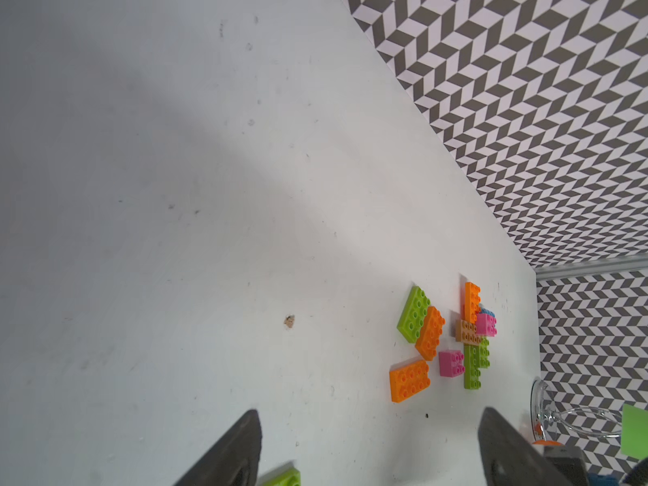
How long would a straight line from the loose pink square at (450, 363) to the pink hub square at (487, 325) be? 0.103 meters.
Taking 0.3 meters as the threshold, is the pink hub square at (487, 325) beyond it from the camera? Return a boolean. True
Check whether pixel (483, 423) lies at a greater depth than the loose pink square at (450, 363). Return a boolean. False
How much distance separates the camera from pixel (88, 159)? 0.183 meters.
